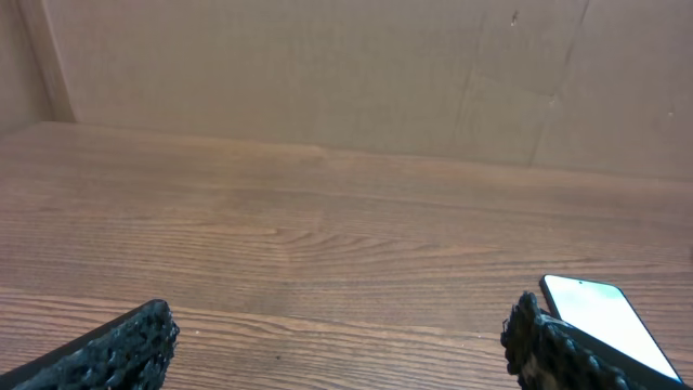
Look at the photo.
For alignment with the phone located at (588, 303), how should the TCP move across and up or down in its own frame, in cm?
22.6 centimeters to the right, 16.2 centimeters down
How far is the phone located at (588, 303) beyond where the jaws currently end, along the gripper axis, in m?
0.178 meters
